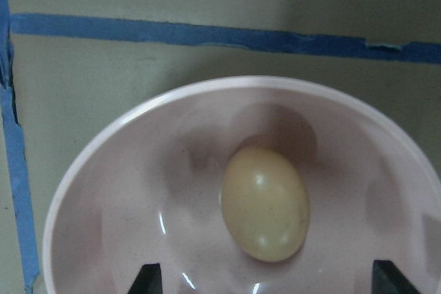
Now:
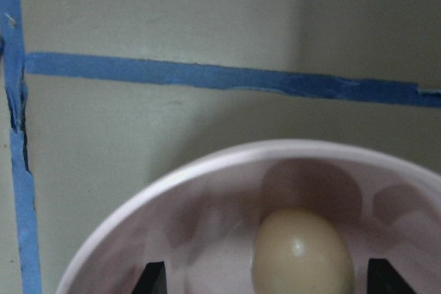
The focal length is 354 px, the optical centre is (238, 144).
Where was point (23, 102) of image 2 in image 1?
[10, 60]
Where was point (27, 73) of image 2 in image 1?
[12, 33]
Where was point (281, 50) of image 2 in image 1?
[243, 9]
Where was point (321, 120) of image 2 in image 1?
[281, 73]
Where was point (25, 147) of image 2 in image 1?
[14, 102]
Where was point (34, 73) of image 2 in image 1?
[19, 32]
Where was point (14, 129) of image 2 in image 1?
[3, 85]
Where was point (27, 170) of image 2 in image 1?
[16, 123]
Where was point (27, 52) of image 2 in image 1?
[11, 13]
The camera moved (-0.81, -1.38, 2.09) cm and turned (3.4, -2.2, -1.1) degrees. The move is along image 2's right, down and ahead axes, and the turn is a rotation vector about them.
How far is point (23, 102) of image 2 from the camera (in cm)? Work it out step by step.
Match in image 1: (10, 60)
Lens distortion: small
Corrected for the turn = (10, 60) rotated by (-3.4, 2.2, 1.1) degrees = (33, 80)
Shift in y = 80 − 102 = -22 px
Pixels from centre = 80 − 144 = -64 px
Depth = (focal length × move down − pixels from centre × move ahead) ÷ shift = (354 × (-1.38) − (-64) × 2.09) ÷ (-22) = (-488.52 − (-133.76)) ÷ (-22) = -354.76 ÷ (-22) = 16.1 cm
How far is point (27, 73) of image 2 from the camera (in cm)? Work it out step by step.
Match in image 1: (12, 33)
Lens distortion: small
Corrected for the turn = (12, 33) rotated by (-3.4, 2.2, 1.1) degrees = (36, 54)
Shift in y = 54 − 73 = -19 px
Pixels from centre = 54 − 144 = -90 px
Depth = (focal length × move down − pixels from centre × move ahead) ÷ shift = (354 × (-1.38) − (-90) × 2.09) ÷ (-19) = (-488.52 − (-188.1)) ÷ (-19) = -300.42 ÷ (-19) = 15.8 cm
